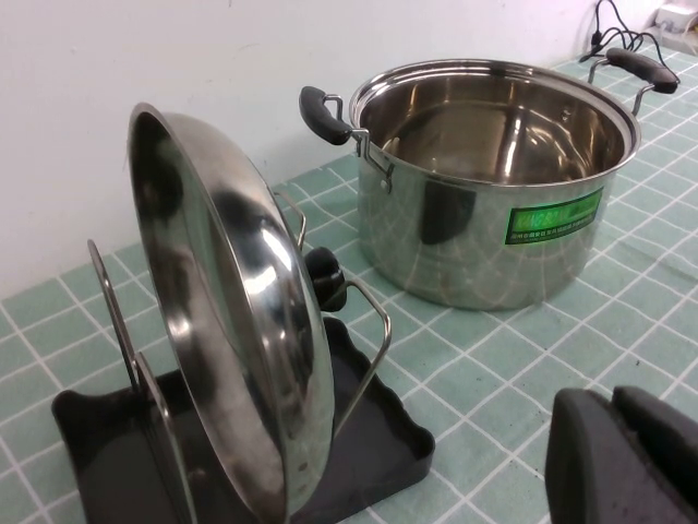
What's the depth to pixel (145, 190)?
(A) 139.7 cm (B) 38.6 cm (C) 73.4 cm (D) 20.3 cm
B
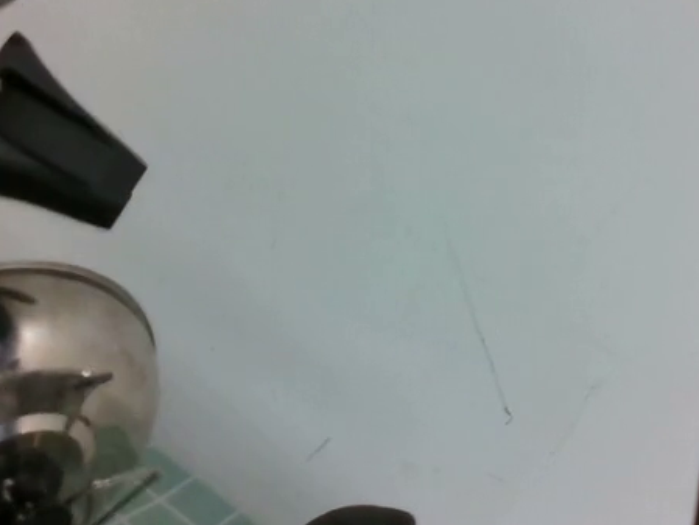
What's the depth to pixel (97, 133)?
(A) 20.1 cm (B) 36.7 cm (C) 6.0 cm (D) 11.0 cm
B
